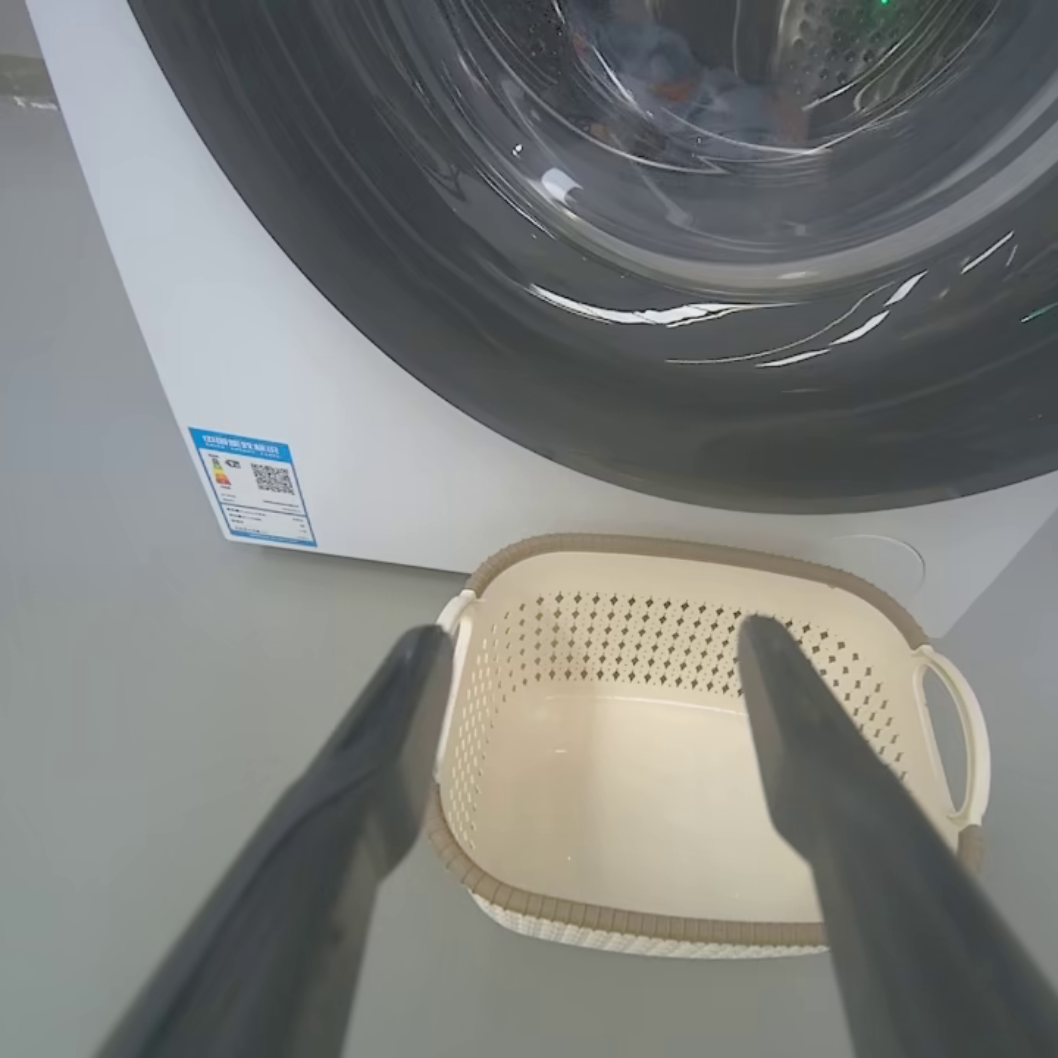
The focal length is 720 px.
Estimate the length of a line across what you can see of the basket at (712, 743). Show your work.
True size ≈ 21.7 cm
Edge pixels: (698, 956), (725, 549)
Size in the image = √((725 − 698)² + (956 − 549)²) = 408 px
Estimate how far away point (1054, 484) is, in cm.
42.9
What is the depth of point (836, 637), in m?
0.453
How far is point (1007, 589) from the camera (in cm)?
63.1
